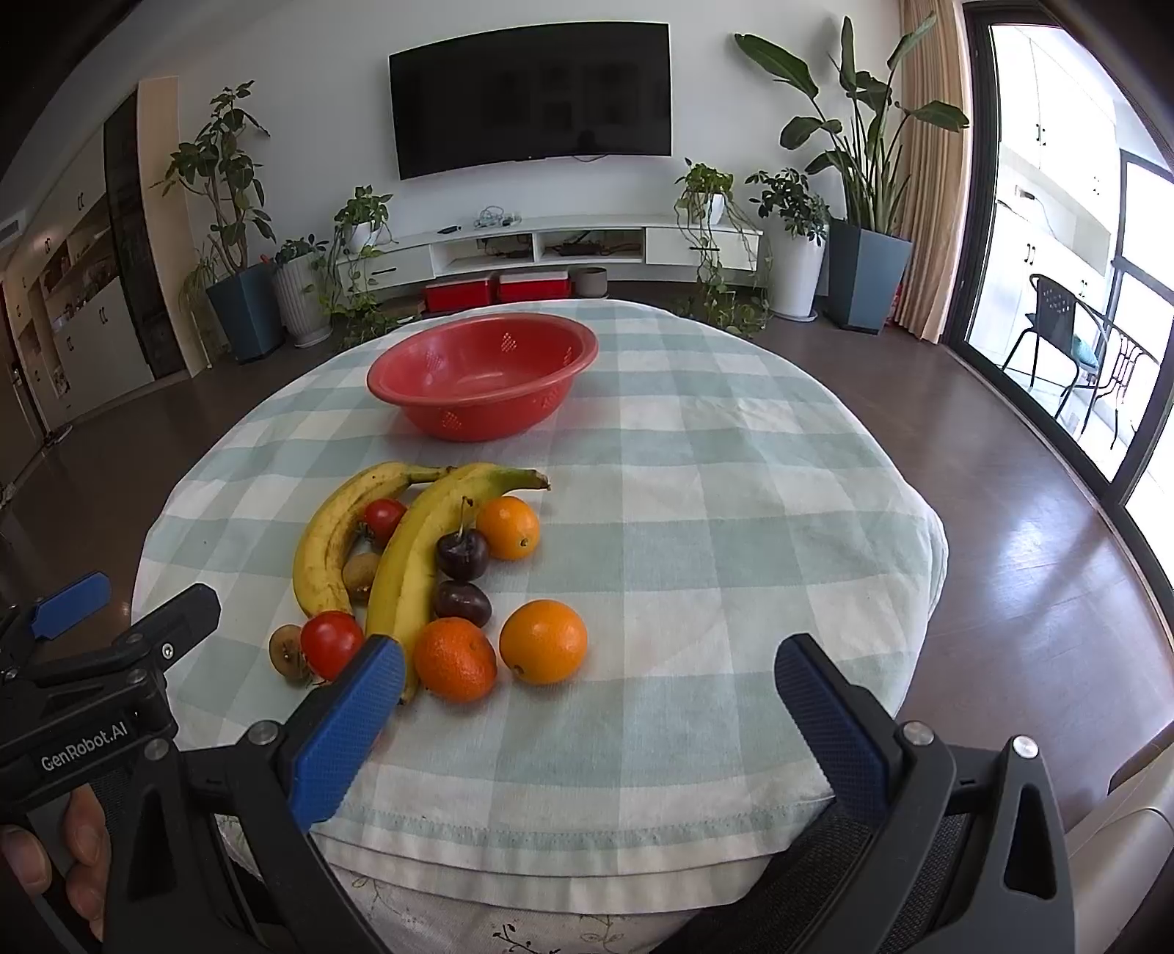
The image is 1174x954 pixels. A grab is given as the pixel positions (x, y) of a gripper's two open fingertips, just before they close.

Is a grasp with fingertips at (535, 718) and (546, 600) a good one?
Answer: Yes

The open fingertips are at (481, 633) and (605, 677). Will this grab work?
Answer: No

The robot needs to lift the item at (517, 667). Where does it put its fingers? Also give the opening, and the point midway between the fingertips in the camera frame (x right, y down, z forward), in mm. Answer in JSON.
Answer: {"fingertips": [[533, 736], [535, 588]], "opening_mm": 81, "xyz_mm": [-26, 69, 203]}

